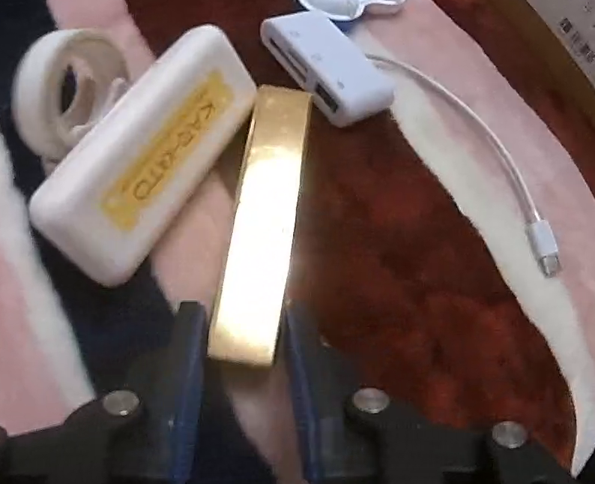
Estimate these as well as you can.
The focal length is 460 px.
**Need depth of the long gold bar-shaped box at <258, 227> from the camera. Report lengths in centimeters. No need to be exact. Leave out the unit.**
13

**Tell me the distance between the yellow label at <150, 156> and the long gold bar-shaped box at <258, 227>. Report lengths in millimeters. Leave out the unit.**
36

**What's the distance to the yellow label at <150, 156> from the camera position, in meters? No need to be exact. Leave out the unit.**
0.12

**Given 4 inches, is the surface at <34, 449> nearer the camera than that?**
yes

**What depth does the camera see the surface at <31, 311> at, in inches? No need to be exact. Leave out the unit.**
4

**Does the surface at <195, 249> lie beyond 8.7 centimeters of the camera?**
yes

